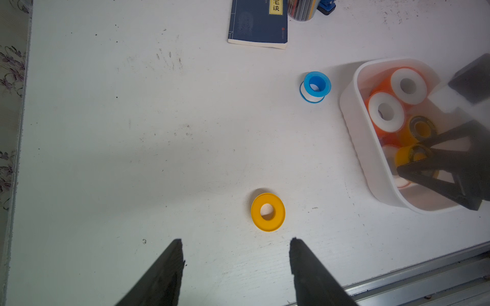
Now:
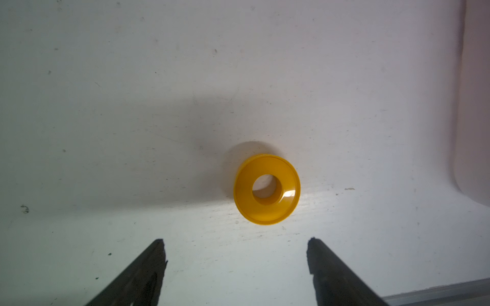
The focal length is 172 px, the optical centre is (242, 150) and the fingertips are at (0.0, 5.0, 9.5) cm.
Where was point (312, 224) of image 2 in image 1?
[298, 232]
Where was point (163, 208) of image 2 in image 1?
[214, 232]
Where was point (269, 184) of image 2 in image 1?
[269, 210]
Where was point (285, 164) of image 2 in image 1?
[275, 197]
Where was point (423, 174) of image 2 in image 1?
[354, 194]
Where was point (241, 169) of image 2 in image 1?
[253, 202]
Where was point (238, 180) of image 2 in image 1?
[252, 208]
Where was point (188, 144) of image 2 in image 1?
[225, 195]
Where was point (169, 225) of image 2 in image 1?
[218, 242]
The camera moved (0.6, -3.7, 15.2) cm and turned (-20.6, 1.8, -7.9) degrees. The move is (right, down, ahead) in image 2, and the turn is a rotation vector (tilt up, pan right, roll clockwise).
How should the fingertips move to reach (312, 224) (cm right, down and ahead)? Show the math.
In image 1: (298, 232)
Lens distortion: small
With the camera's turn undone = (298, 232) rotated by (20.6, -1.8, 7.9) degrees = (280, 170)
Shift in y = 170 - 224 = -54 px
Pixels from centre = 170 - 150 = 20 px
Depth = (focal length × move down - pixels from centre × move ahead) / shift = (172 × (-3.7) - 20 × 15.2) / (-54) = (-636.4 - 304) / (-54) = -940.4 / (-54) = 17.4 cm
Right of the camera ≈ 7.1 cm
Down from the camera ≈ 7.0 cm
Offset = (right, down, depth) - fingertips = (7.1, 7.0, 17.4) - (0.0, 5.0, 9.5) = (7.1, 2.0, 7.9) cm
Would the fingertips close on that exact spot? no
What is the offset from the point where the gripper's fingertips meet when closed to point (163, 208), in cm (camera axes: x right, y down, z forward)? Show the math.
In image 1: (214, 232)
Lens distortion: small, but non-square pixels can throw off triangulation
Depth ≈ 15.3 cm
Right of the camera ≈ -7.0 cm
Down from the camera ≈ 4.8 cm
Offset = (right, down, depth) - fingertips = (-7.0, 4.8, 15.3) - (0.0, 5.0, 9.5) = (-7.0, -0.2, 5.8) cm
Would the fingertips close on that exact spot? no
